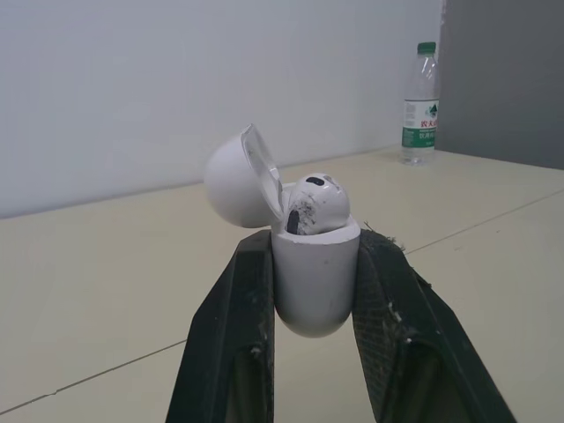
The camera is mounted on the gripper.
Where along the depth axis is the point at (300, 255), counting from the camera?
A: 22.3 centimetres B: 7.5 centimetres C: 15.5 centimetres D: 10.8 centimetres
B
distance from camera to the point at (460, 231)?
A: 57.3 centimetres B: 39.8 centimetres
B
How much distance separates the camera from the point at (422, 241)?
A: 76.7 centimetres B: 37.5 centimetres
B
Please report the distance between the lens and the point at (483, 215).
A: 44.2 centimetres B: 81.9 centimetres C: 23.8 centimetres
A
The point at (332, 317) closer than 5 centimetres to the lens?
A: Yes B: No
B
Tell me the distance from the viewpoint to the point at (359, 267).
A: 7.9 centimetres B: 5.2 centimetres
A
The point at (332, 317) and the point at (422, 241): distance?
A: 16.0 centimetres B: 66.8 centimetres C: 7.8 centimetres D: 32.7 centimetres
D
